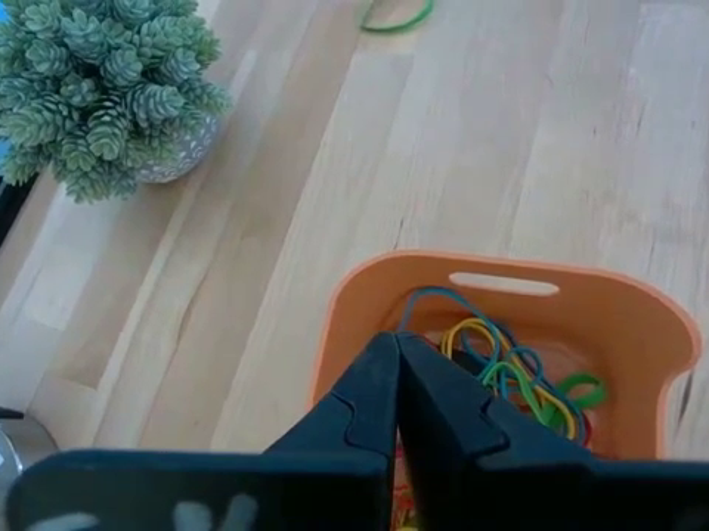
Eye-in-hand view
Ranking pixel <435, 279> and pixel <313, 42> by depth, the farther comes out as pixel <313, 42>.
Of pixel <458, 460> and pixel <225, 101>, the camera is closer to pixel <458, 460>.
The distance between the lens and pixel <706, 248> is twenty-six centimetres.
